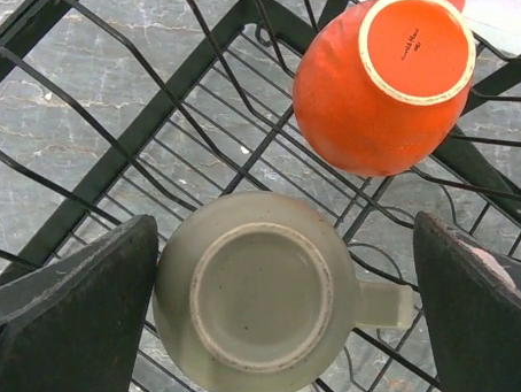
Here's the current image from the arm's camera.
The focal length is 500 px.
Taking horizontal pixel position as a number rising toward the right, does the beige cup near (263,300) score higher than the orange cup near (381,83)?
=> No
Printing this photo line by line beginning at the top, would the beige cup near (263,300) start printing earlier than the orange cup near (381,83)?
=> No
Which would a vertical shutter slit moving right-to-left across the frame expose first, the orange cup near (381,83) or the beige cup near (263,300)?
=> The orange cup
